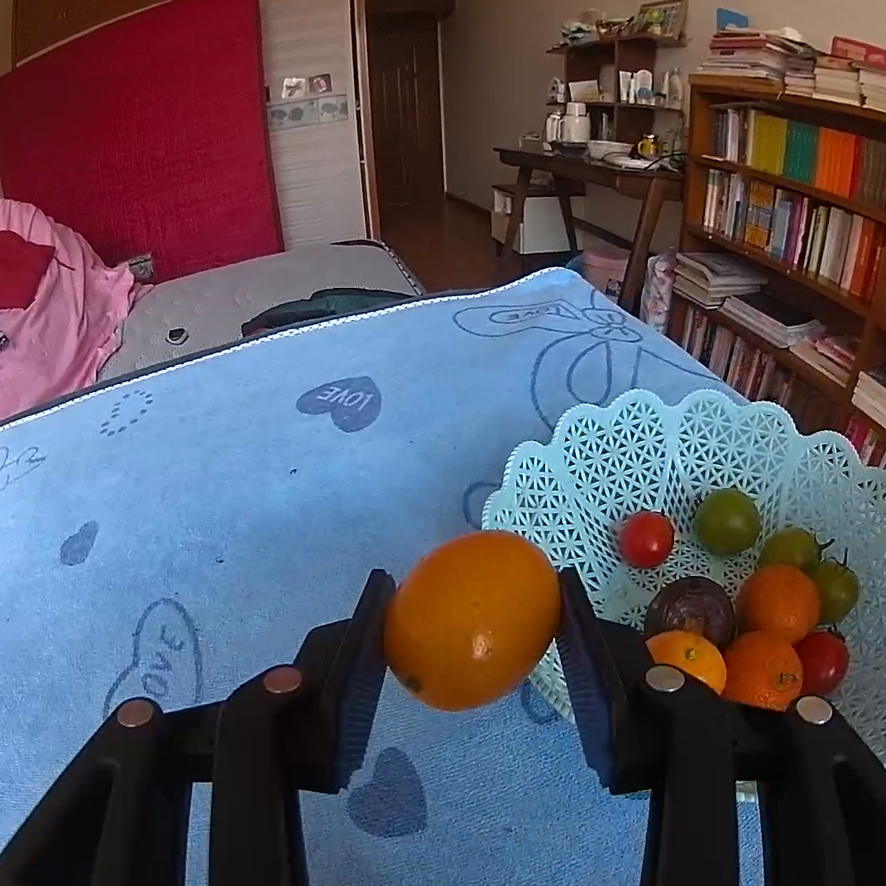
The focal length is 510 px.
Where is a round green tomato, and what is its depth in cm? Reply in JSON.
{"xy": [727, 521], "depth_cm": 22.5}
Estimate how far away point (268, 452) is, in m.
0.33
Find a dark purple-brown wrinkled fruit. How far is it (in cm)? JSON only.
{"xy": [690, 610], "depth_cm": 18.3}
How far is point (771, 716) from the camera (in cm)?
6.8
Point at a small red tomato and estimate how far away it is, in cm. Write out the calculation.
Pixel: (646, 538)
Edges: (645, 510), (645, 569)
Size in pixels = 569 - 510 = 59 px
Real size ≈ 2.8 cm
Distance = focal length · real size / size in pixels = 510 · 2.8 / 59 = 24.2 cm
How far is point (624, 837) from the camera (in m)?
0.14
